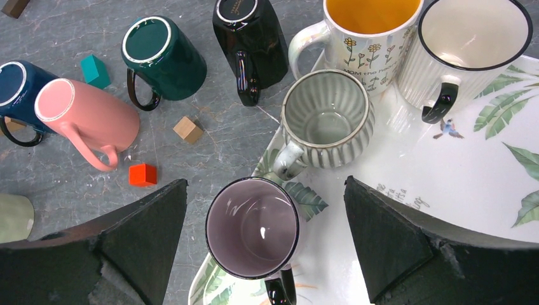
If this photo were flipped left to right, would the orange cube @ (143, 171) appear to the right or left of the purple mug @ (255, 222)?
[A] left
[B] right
B
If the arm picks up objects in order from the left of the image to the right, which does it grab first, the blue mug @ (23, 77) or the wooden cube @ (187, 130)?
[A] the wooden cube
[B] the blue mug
B
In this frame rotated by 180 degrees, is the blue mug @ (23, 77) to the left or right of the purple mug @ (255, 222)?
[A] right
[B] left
A
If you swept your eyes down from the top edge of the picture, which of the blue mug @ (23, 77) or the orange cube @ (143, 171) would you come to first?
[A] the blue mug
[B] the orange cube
A
